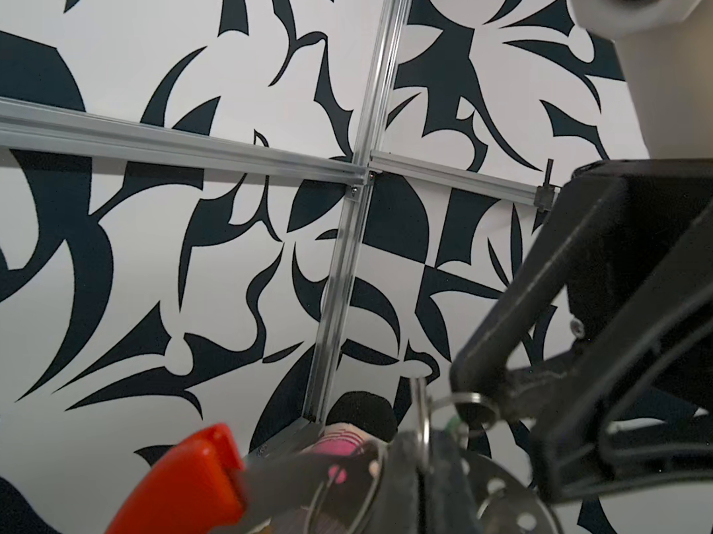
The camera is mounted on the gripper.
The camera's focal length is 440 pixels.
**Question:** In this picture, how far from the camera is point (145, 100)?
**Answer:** approx. 43.7 cm

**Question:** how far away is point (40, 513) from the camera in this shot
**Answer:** approx. 48.9 cm

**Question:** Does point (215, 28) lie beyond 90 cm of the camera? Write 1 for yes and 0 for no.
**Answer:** 0

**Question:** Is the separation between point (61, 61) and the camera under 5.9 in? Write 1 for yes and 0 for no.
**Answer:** 0

